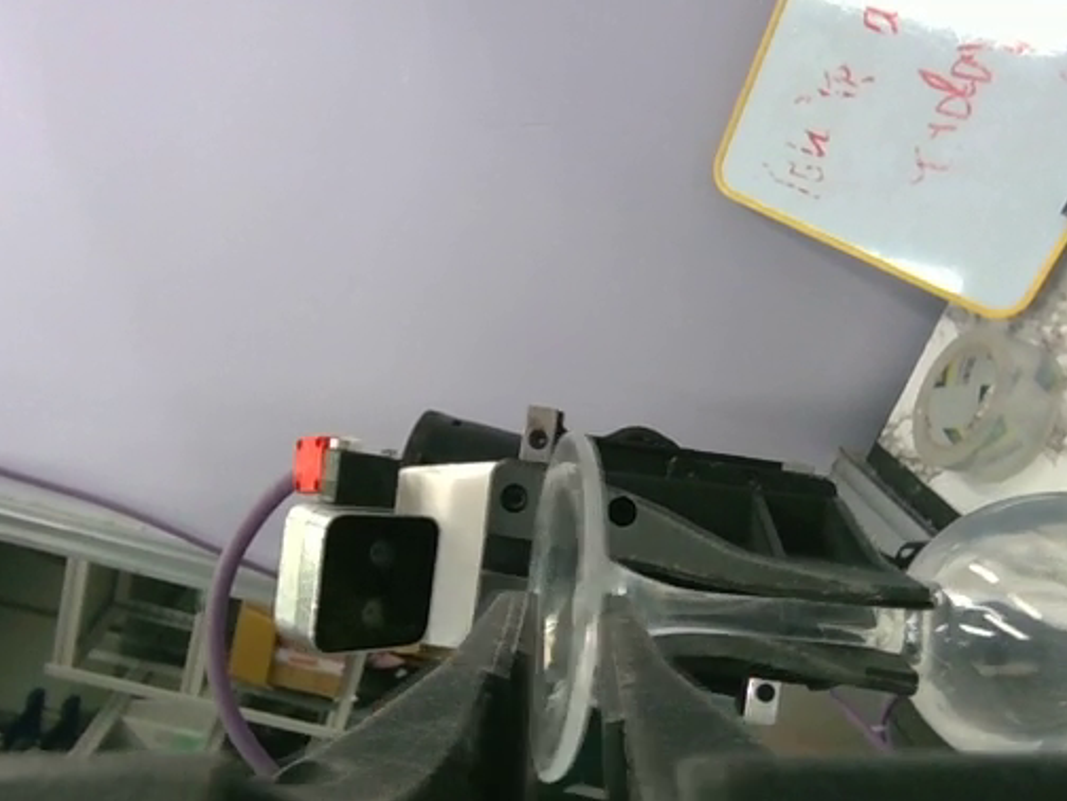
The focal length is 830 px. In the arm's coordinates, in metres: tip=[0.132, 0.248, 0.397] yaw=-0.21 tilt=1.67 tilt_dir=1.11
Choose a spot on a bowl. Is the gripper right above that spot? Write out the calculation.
Bowl: at (1038, 624)
Going straight down, the gripper lands: right of the picture
Gap right in the picture ≈ 0.017 m (measured parallel to the ground, though from here the point appears left of the landing spot)
Gap up in the picture ≈ 0.019 m
Picture right, in the arm's axes = (cos(yaw), sin(yaw)) = (cos(-0.21), sin(-0.21)) = (0.978, -0.208)
Picture up, in the arm's axes = (-sin(yaw), cos(yaw)) = (0.208, 0.978)
Move = gap right × picture right + gap up × picture up = 0.017 × (0.978, -0.208) + 0.019 × (0.208, 0.978) = (0.021, 0.015) m
Goal = tip + move = (0.132, 0.248) + (0.021, 0.015) = (0.153, 0.263) m
Length of the move = √(0.021² + 0.015²) = 0.026 m
Lined up (within 0.02 m)? 0.026 ≥ 0.02, so no
